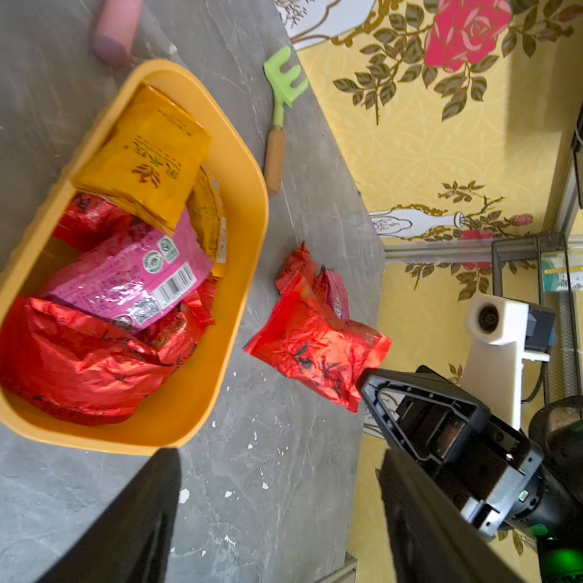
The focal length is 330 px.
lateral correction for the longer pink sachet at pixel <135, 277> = left
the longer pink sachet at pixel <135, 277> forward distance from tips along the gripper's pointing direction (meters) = 0.124
